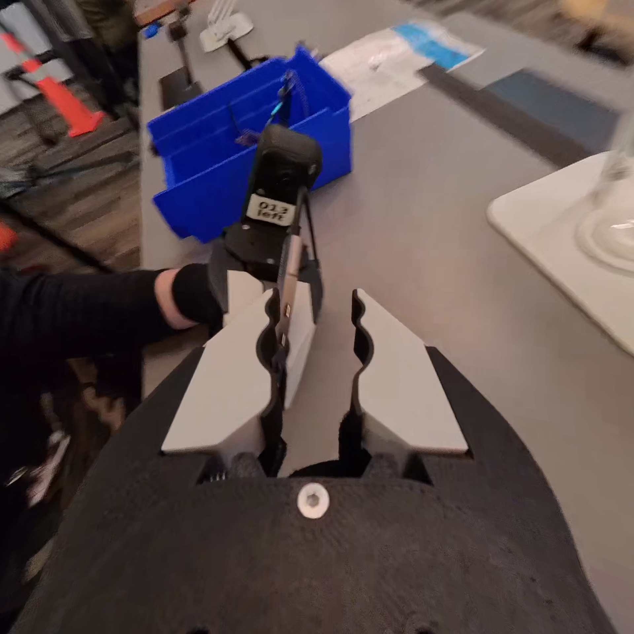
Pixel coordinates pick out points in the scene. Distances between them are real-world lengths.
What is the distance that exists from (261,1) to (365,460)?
1457mm

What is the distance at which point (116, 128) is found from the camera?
8.403 feet

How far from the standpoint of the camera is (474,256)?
300mm

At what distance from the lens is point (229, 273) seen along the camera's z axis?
0.647ft

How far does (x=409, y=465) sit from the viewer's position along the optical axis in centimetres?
6.4

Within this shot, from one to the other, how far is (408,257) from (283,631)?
32.7cm

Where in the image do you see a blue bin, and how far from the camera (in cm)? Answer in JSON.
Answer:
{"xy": [212, 171], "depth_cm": 32.8}

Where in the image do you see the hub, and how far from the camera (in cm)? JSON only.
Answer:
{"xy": [291, 271], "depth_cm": 15.4}

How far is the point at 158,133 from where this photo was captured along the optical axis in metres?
0.45

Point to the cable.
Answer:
(279,373)

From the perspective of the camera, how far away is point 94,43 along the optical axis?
1327mm

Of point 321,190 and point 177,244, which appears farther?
point 177,244

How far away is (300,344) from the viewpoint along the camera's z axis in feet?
0.60

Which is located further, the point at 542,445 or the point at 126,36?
the point at 126,36

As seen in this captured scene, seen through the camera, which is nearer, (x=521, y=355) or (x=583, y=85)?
(x=521, y=355)

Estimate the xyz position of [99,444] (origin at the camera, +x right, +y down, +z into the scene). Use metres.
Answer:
(-0.296, 0.174, 0.363)

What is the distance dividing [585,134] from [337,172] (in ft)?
1.03

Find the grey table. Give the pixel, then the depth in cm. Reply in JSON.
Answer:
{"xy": [429, 240], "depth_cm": 32.4}

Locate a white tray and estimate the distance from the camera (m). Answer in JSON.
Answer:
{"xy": [548, 247], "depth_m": 0.278}

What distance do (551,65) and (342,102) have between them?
1.144 feet

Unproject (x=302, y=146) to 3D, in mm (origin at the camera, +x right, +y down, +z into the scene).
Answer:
(-10, -113, 176)

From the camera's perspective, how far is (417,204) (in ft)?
1.16
